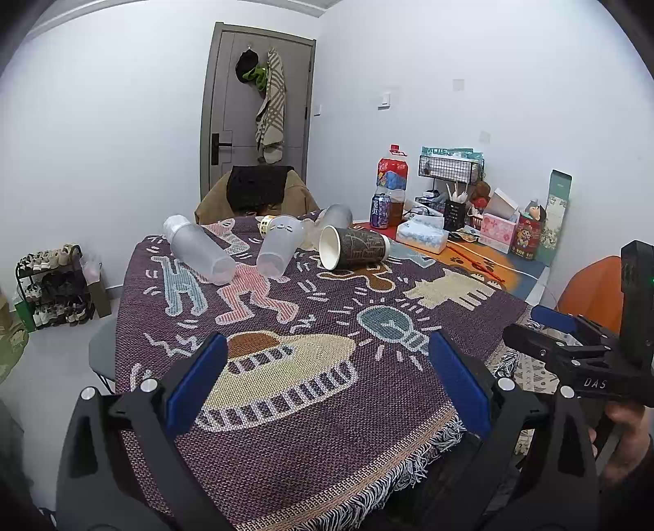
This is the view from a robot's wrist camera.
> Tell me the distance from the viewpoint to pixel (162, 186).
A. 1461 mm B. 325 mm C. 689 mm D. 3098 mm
A
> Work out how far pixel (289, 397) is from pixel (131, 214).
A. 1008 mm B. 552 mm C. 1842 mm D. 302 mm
C
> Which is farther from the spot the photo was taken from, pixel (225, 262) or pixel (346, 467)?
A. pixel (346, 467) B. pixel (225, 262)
B
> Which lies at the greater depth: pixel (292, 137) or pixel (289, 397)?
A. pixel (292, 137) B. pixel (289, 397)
A
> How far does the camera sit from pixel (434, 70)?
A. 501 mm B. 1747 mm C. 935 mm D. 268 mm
C
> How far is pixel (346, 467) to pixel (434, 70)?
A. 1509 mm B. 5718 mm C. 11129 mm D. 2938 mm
A
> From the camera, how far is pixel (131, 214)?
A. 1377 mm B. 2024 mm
A
